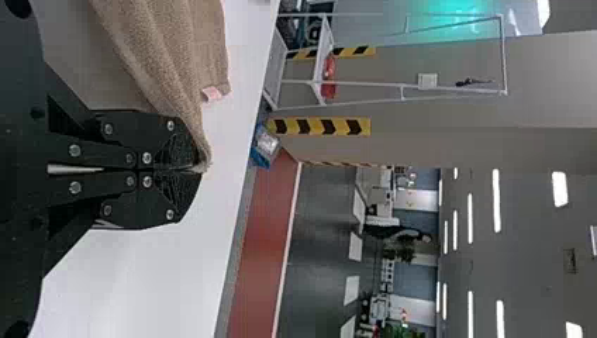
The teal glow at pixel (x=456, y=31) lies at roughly 216.8 cm from the camera.
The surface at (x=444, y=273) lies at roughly 1138.0 cm from the camera.
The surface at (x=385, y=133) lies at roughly 212.4 cm from the camera.
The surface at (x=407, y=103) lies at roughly 206.6 cm from the camera.
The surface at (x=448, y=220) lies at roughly 1114.5 cm from the camera.
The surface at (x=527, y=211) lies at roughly 423.6 cm from the camera.
